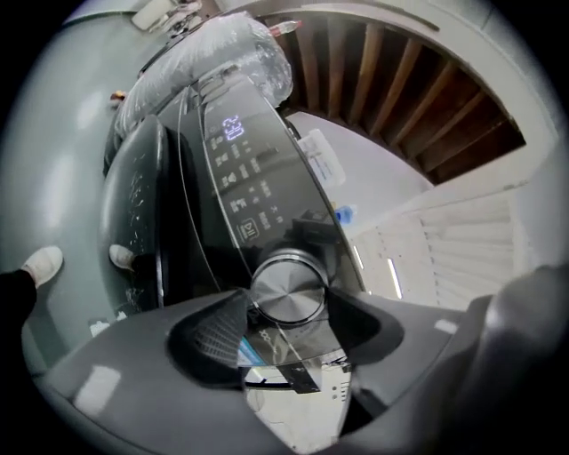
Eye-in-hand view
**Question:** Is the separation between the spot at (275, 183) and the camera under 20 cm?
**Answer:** Yes

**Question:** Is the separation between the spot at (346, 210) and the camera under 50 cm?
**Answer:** Yes

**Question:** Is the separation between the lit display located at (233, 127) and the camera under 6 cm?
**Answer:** No

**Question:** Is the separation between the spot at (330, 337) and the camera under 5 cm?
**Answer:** No

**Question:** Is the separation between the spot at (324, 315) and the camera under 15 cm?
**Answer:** Yes

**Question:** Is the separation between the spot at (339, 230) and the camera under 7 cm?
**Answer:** No

